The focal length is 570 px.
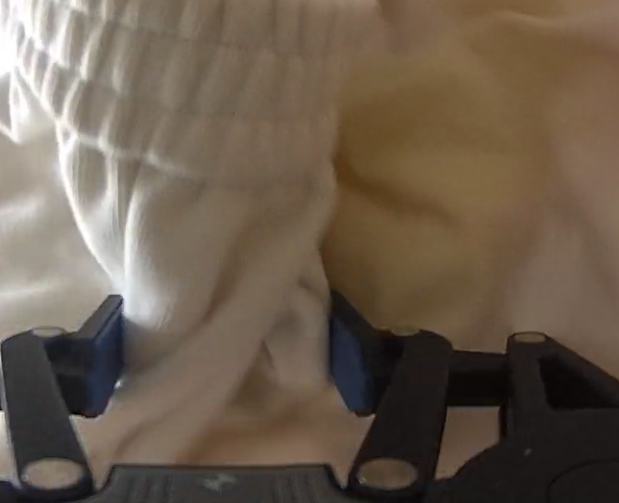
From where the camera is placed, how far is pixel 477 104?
0.151 m

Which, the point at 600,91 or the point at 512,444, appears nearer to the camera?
the point at 512,444

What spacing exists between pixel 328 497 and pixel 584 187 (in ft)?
0.322

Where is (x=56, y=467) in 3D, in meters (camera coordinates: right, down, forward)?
(-0.028, 0.026, 0.058)

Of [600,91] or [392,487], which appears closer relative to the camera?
[392,487]

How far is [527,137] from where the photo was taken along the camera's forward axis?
0.452 feet

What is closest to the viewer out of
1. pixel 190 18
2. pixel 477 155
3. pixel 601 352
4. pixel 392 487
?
pixel 392 487

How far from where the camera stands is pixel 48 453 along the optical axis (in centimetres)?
6.0

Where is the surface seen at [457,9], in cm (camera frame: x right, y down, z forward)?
(4.7, -7.2, 16.1)

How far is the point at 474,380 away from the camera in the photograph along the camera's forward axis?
0.300 ft

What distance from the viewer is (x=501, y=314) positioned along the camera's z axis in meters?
0.133

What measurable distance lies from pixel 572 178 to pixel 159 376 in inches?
4.02

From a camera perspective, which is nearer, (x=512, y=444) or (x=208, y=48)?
(x=512, y=444)

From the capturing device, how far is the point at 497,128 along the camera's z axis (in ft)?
0.476

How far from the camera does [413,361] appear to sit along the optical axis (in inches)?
3.51

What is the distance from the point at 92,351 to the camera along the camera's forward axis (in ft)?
0.305

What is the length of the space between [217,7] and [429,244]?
0.090 meters

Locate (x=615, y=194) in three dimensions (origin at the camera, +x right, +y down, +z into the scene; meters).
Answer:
(0.070, -0.010, 0.116)

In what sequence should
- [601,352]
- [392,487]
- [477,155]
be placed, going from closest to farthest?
[392,487]
[601,352]
[477,155]

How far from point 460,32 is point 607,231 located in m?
0.077

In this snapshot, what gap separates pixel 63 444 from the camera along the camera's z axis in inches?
2.45

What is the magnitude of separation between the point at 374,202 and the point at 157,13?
0.095 metres
